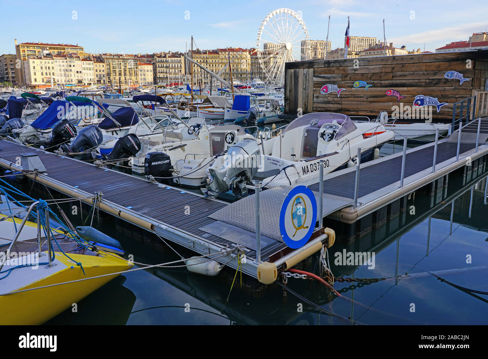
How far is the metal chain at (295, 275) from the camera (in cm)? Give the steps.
Edges: (280, 274), (306, 275)
Real size ≈ 35.6 cm
Apparent size = √((306 - 280)² + (275 - 274)²) = 26 px
Focal length ≈ 370 px
Depth = focal length · real size / apparent size = 370 · 35.6 / 26 = 506.6 cm
